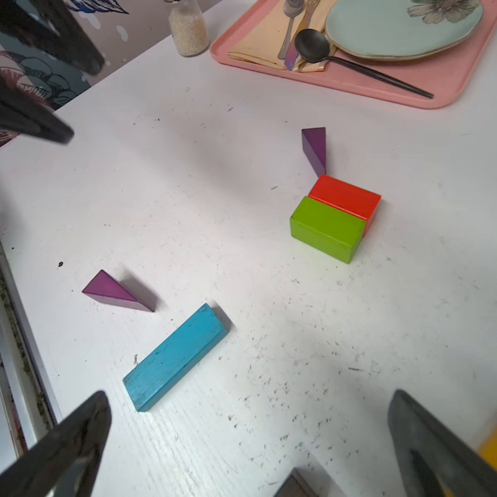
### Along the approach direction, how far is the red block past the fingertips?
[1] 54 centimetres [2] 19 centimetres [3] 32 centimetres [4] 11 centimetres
[2] 19 centimetres

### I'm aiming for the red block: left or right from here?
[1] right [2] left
[1] right

